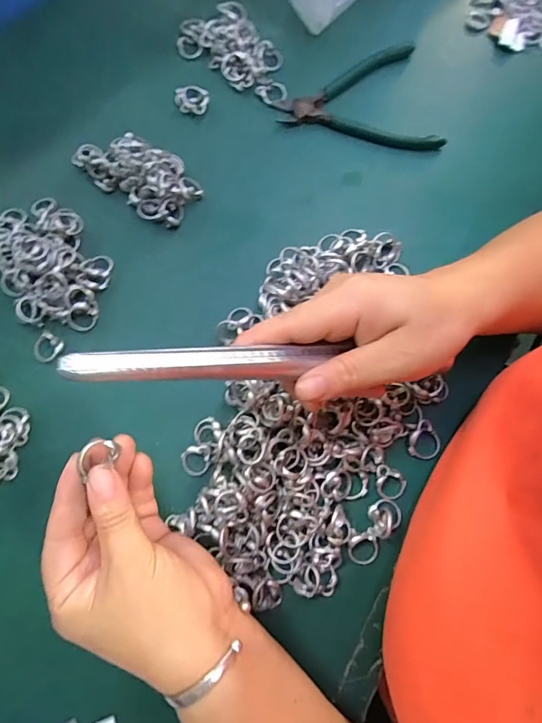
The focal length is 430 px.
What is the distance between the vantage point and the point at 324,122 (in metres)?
0.402

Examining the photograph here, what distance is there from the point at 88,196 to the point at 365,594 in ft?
1.275

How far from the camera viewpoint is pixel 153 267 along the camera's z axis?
0.358 meters

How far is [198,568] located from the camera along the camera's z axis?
0.223 meters

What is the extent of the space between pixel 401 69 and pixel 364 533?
0.419 metres

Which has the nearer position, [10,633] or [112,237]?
[10,633]

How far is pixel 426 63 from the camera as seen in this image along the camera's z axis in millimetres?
428

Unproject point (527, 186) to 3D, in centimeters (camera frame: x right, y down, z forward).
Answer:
(22.1, -15.3, 40.0)

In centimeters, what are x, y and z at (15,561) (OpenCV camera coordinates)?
(-17.9, 13.9, 28.2)

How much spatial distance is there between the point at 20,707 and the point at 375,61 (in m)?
0.588

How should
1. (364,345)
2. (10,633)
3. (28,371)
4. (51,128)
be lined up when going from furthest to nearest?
(51,128) > (28,371) > (10,633) > (364,345)

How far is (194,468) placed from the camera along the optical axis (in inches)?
12.03

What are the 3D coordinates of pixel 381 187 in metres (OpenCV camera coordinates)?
(0.094, -0.154, 0.393)

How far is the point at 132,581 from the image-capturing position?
7.50 inches

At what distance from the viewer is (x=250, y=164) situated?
0.391 meters

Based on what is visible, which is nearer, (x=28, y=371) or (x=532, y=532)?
(x=532, y=532)

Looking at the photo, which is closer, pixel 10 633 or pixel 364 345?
pixel 364 345

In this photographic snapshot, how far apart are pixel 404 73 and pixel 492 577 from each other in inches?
17.00

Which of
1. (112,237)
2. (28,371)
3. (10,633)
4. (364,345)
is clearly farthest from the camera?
(112,237)

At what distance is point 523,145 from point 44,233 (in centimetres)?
42.2

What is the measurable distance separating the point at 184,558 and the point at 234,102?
0.402 metres

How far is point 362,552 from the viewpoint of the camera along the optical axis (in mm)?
297

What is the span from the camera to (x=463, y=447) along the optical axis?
28.5 cm
